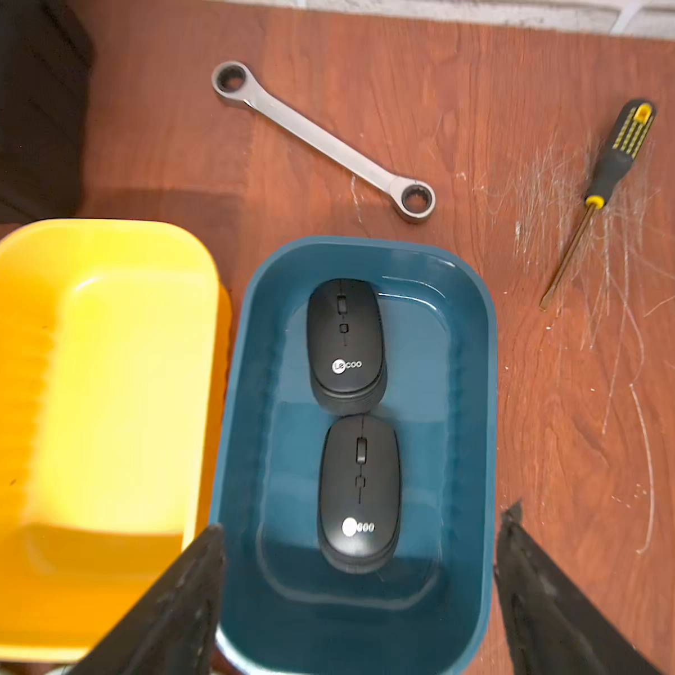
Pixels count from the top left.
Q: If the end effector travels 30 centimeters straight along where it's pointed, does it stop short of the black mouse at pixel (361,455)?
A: nope
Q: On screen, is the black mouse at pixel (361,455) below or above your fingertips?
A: In the picture, the black mouse at pixel (361,455) is above the fingertips.
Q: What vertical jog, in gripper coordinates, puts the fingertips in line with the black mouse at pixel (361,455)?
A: You'd move 9.9 centimeters down.
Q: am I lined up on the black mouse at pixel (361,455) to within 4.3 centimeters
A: nope
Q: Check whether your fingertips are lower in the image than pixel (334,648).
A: Nope.
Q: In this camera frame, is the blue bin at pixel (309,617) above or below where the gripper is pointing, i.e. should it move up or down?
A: Down, in its own frame.
